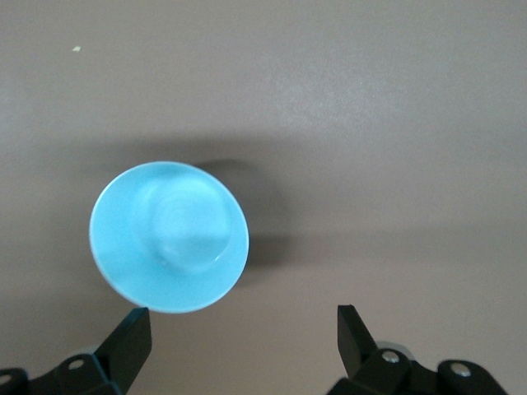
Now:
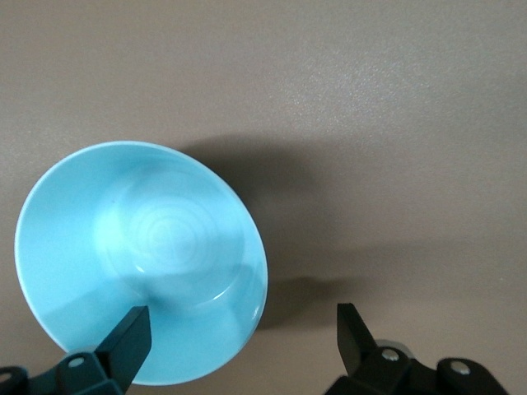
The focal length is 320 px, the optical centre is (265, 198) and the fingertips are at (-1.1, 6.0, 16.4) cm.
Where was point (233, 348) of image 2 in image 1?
[223, 290]
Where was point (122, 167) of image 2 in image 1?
[160, 171]
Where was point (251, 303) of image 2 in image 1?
[235, 265]
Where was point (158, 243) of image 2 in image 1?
[174, 223]
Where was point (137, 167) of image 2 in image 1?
[169, 172]
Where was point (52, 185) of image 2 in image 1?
[112, 189]
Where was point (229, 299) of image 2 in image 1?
[219, 262]
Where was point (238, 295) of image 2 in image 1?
[226, 261]
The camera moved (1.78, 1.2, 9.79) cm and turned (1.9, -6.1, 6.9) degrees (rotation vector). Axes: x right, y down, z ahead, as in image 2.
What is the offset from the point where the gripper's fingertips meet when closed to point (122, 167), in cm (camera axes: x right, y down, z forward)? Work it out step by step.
Match in image 1: (160, 171)
Lens distortion: small
With the camera's turn undone = (160, 171) rotated by (-1.9, 6.1, -6.9) degrees = (195, 193)
Parallax in x = 195 − 122 = 73 px
Pixels from centre = 195 − 265 = -70 px
Depth = (focal length × move right − pixels from centre × move ahead) / parallax = (320 × 1.78 − (-70) × 9.79) / 73 = (569.6 − (-685.3)) / 73 = 1254.9 / 73 = 17.2 cm
Right of the camera = (x − centre x) × depth / focal length = (122 − 265) × 17.2 / 320 = -7.7 cm
Down from the camera = (y − centre y) × depth / focal length = (167 − 198) × 17.2 / 320 = -1.7 cm
Offset = (right, down, depth) − fingertips = (-7.7, -1.7, 17.2) − (-1.1, 6.0, 16.4) = (-6.6, -7.7, 0.8) cm
Would the fingertips close on that exact spot? no
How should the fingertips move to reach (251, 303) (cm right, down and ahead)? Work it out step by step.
Match in image 1: (235, 265)
Lens distortion: small
With the camera's turn undone = (235, 265) rotated by (-1.9, 6.1, -6.9) degrees = (278, 277)
Parallax in x = 278 − 251 = 27 px
Pixels from centre = 278 − 265 = 13 px
Depth = (focal length × move right − pixels from centre × move ahead) / parallax = (320 × 1.78 − 13 × 9.79) / 27 = (569.6 − 127.27) / 27 = 442.33 / 27 = 16.4 cm
Right of the camera = (x − centre x) × depth / focal length = (251 − 265) × 16.4 / 320 = -0.7 cm
Down from the camera = (y − centre y) × depth / focal length = (303 − 198) × 16.4 / 320 = 5.4 cm
Offset = (right, down, depth) − fingertips = (-0.7, 5.4, 16.4) − (-1.1, 6.0, 16.4) = (0.4, -0.6, 0.0) cm
Would the fingertips close on that exact spot? yes
